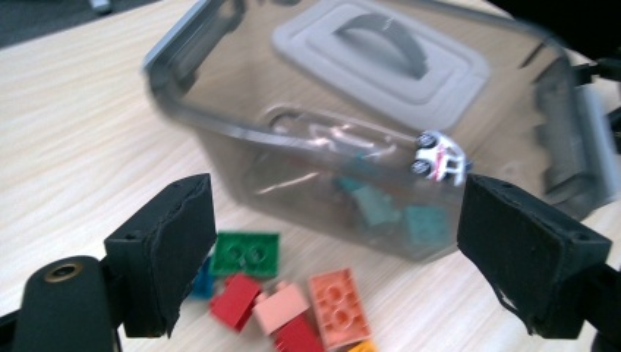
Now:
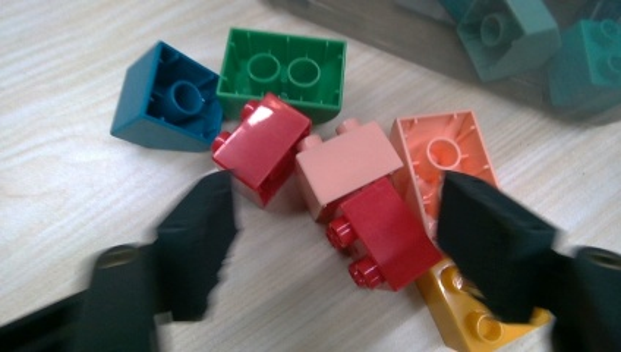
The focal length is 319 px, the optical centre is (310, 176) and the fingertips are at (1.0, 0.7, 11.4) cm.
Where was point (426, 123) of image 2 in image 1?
[326, 276]
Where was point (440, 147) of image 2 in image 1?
[333, 290]
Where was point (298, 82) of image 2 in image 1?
[254, 260]
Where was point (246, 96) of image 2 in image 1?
[226, 272]
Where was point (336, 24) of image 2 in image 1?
[276, 212]
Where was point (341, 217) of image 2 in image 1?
[279, 338]
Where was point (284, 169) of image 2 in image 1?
[247, 313]
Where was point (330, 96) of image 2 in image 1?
[272, 265]
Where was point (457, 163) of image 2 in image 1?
[344, 298]
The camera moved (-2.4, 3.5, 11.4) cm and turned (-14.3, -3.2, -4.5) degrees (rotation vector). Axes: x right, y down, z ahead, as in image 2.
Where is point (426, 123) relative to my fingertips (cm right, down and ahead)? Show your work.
Match in image 1: (326, 276)
Lens distortion: small
With the camera's turn undone = (326, 276) rotated by (14.3, 3.2, 4.5) degrees = (338, 195)
Shift in x = 338 − 426 = -88 px
Pixels from centre = 338 − 310 = 28 px
Depth = (focal length × move right − pixels from centre × move ahead) ÷ shift = (319 × (-2.4) − 28 × 11.4) ÷ (-88) = (-765.6 − 319.2) ÷ (-88) = -1084.8 ÷ (-88) = 12.3 cm
Right of the camera = (x − centre x) × depth ÷ focal length = (426 − 310) × 12.3 ÷ 319 = 4.5 cm
Down from the camera = (y − centre y) × depth ÷ focal length = (123 − 176) × 12.3 ÷ 319 = -2.0 cm
Offset = (right, down, depth) − fingertips = (4.5, -2.0, 12.3) − (1.0, 0.7, 11.4) = (3.5, -2.7, 0.9) cm
Between the fingers? no
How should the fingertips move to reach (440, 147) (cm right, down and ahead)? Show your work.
Match in image 1: (333, 290)
Lens distortion: small
With the camera's turn undone = (333, 290) rotated by (14.3, 3.2, 4.5) degrees = (344, 208)
Shift in x = 344 − 440 = -96 px
Pixels from centre = 344 − 310 = 34 px
Depth = (focal length × move right − pixels from centre × move ahead) ÷ shift = (319 × (-2.4) − 34 × 11.4) ÷ (-96) = (-765.6 − 387.6) ÷ (-96) = -1153.2 ÷ (-96) = 12.0 cm
Right of the camera = (x − centre x) × depth ÷ focal length = (440 − 310) × 12.0 ÷ 319 = 4.9 cm
Down from the camera = (y − centre y) × depth ÷ focal length = (147 − 176) × 12.0 ÷ 319 = -1.1 cm
Offset = (right, down, depth) − fingertips = (4.9, -1.1, 12.0) − (1.0, 0.7, 11.4) = (3.9, -1.8, 0.6) cm
Between the fingers? maybe
